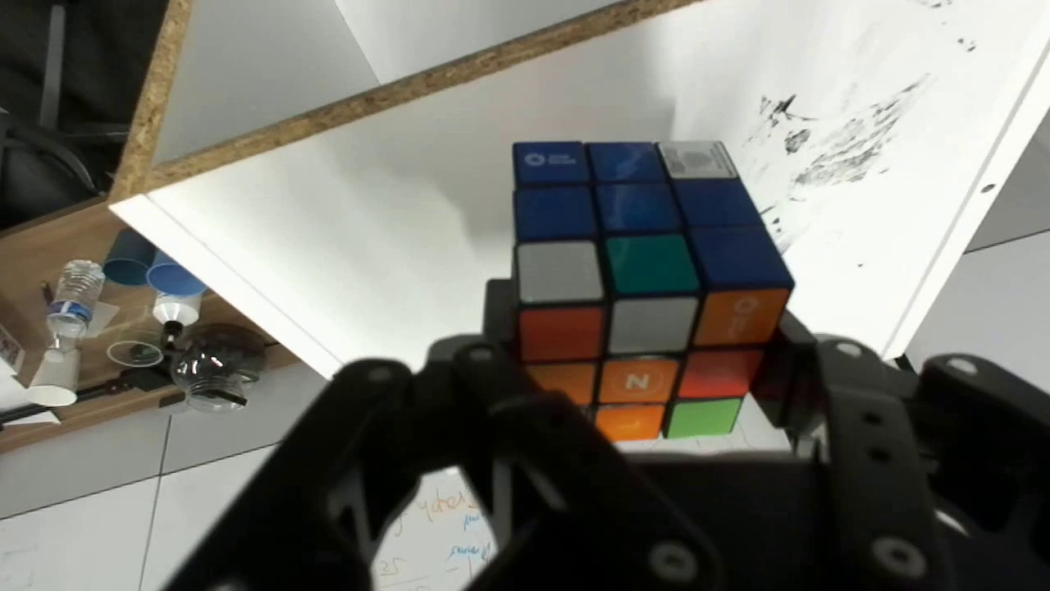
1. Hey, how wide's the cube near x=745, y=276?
0.019 m
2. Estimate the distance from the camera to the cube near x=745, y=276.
0.133 m
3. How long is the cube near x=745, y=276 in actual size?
0.027 m
